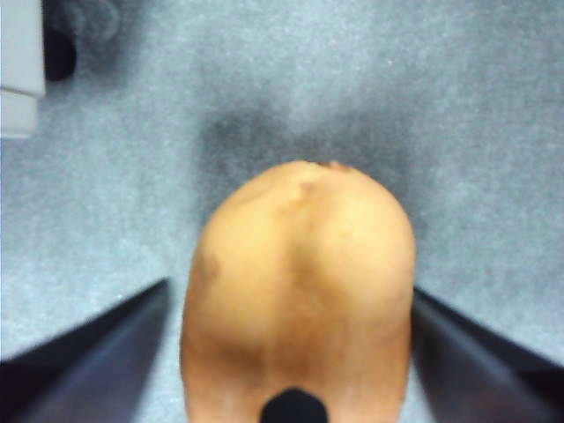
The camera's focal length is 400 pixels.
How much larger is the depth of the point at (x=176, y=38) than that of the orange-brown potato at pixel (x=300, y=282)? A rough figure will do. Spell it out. six centimetres
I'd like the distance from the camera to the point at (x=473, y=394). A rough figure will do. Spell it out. nine centimetres
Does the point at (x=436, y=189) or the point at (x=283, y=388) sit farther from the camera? the point at (x=436, y=189)
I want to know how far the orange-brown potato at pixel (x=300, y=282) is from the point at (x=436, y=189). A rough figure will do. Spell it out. seven centimetres
